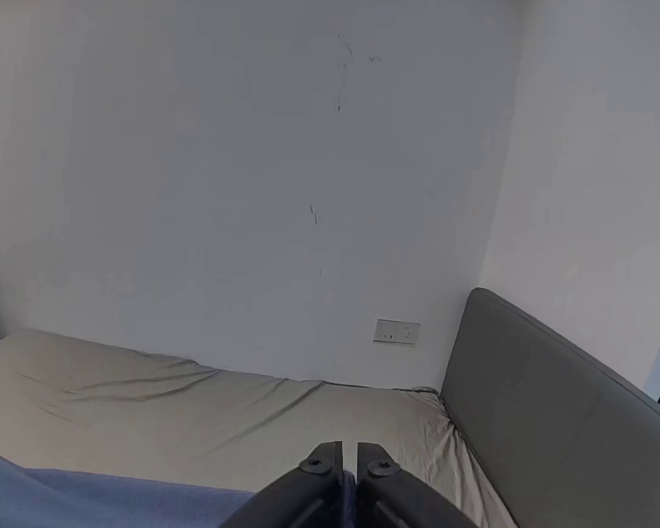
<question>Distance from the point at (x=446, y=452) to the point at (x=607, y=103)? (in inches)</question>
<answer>approximately 47.2in</answer>
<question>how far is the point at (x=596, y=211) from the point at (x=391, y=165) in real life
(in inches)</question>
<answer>approximately 27.7in</answer>
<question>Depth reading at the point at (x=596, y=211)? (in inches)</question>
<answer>approximately 28.0in</answer>
